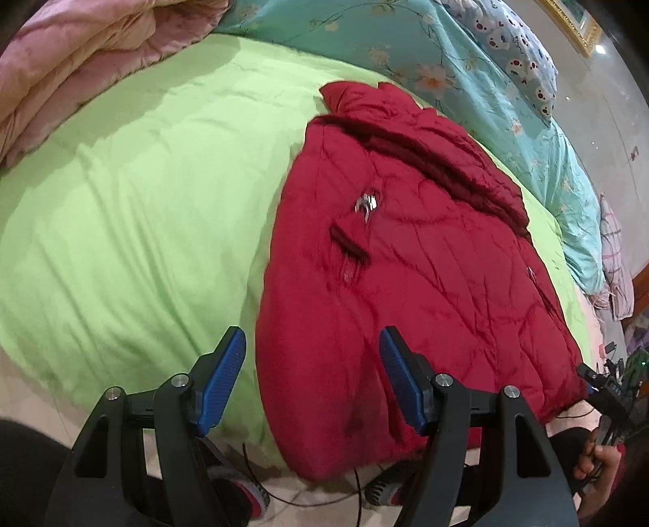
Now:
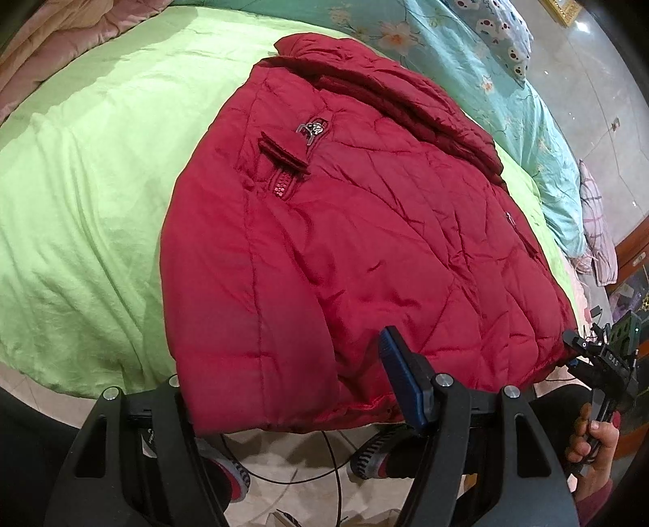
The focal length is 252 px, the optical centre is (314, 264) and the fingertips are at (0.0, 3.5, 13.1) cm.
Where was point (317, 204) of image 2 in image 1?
[378, 290]
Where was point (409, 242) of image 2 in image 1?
[446, 318]
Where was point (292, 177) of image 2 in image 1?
[356, 263]
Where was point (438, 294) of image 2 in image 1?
[465, 359]
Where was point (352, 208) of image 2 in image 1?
[404, 291]
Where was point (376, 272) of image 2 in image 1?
[421, 349]
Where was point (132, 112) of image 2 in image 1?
[190, 164]
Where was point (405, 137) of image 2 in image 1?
[444, 201]
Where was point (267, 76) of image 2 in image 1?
[323, 139]
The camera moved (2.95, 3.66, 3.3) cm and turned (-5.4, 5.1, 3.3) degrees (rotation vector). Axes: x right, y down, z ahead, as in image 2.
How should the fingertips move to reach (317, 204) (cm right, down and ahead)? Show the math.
Match in image 1: (378, 290)
Lens distortion: small
Without the rotation = (378, 290) rotated by (5.4, -5.1, -3.3) degrees = (355, 263)
Shift in y = 263 - 204 = 59 px
Pixels from centre = 263 - 264 = -1 px
Depth = (focal length · move down - pixels from centre · move ahead) / shift = (252 · 3.66 - (-1) · 3.3) / 59 = (922.32 - (-3.3)) / 59 = 925.62 / 59 = 15.7 cm
Right of the camera = (x - centre x) · depth / focal length = (317 - 314) · 15.7 / 252 = 0.2 cm
Down from the camera = (y - centre y) · depth / focal length = (204 - 264) · 15.7 / 252 = -3.7 cm
Offset = (right, down, depth) - fingertips = (0.2, -3.7, 15.7) - (0.0, 3.5, 13.1) = (0.2, -7.2, 2.6) cm
If I closed now, would that point be between the fingertips? no
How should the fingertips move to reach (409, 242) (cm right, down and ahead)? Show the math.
Match in image 1: (446, 318)
Lens distortion: too large to triangulate
Depth by eye ≈ 16.7 cm
Right of the camera ≈ 6.6 cm
Down from the camera ≈ -1.5 cm
Offset = (right, down, depth) - fingertips = (6.6, -1.5, 16.7) - (0.0, 3.5, 13.1) = (6.6, -5.0, 3.6) cm
If I closed now, would that point be between the fingertips? no
